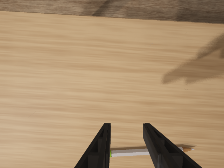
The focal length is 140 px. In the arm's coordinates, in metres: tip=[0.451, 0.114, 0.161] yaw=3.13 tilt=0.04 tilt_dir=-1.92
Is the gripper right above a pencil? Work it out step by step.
Pencil: at (138, 152)
Spot straight below the gripper: (120, 102)
Gap right in the image ≈ 0.029 m
Gap up in the image ≈ -0.078 m
Image right, in the arm's axes = (cos(yaw), sin(yaw)) = (cos(3.13), sin(3.13)) = (-1.000, 0.012)
Image up, in the arm's axes = (-sin(yaw), cos(yaw)) = (-0.012, -1.000)
Move = gap right × image right + gap up × image up = 0.029 × (-1.000, 0.012) + (-0.078) × (-0.012, -1.000) = (-0.028, 0.078) m
New position = tip + move = (0.451, 0.114) + (-0.028, 0.078) = (0.423, 0.192) m
Distance to move = √((-0.028)² + 0.078²) = 0.083 m
Lined up (within 0.02 m)? 0.083 ≥ 0.02, so no
